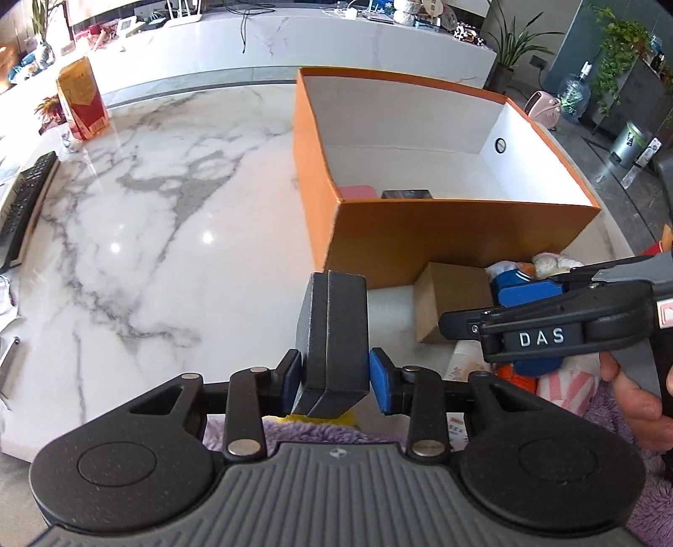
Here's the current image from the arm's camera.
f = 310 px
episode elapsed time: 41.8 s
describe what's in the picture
A black gripper holds a dark grey box in front of an open orange box with a white interior on a marble-patterned table, with a second hand-held gripper at the right and a keyboard at the left.

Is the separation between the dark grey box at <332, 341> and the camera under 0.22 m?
Yep.

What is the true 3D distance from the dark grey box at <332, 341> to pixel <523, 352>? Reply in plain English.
A straight line from the dark grey box at <332, 341> to pixel <523, 352> would be 0.093 m long.

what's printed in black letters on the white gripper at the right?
The gripper on the right is black, and its lettering, DAS, is white.

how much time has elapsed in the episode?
41.8 s

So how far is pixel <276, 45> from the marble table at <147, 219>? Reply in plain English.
The distance from pixel <276, 45> to the marble table at <147, 219> is 1.479 m.

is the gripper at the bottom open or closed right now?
Partly open, gripping a dark box

